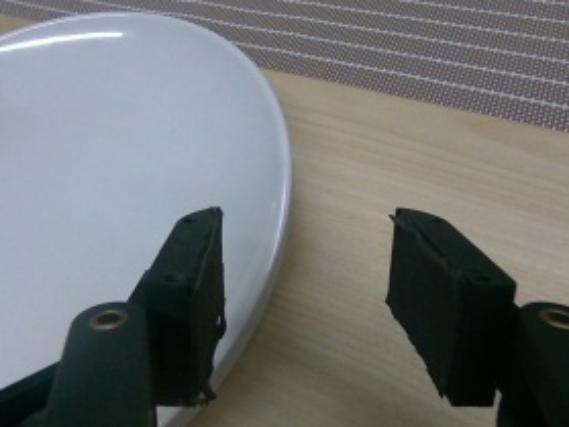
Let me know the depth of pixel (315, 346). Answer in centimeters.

The range from the camera to pixel (315, 346) is 14.0 centimeters.

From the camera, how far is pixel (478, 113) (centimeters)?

Measured from the camera, pixel (478, 113) is 17.8 centimeters away.

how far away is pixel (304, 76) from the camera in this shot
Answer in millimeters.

From the viewpoint of this photo, pixel (304, 76) is 202 millimeters away.

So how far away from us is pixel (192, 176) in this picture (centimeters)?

Relative to the camera, pixel (192, 176) sits at a depth of 16.0 centimeters.

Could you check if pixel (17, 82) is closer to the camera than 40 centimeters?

Yes.

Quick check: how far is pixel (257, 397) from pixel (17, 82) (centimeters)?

Taking depth into account, pixel (257, 397) and pixel (17, 82) are 17.3 centimeters apart.

